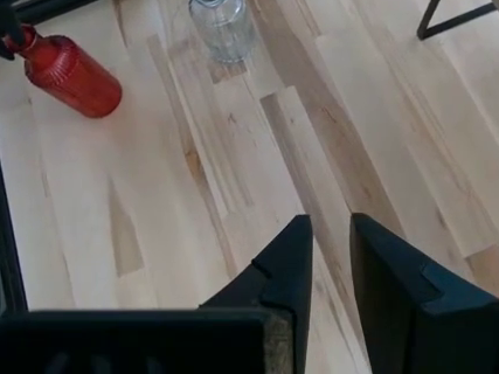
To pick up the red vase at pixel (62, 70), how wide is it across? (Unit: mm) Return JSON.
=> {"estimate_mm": 57}
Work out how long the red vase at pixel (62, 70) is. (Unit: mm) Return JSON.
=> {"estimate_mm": 122}
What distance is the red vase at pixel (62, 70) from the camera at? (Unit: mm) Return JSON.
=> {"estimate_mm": 369}
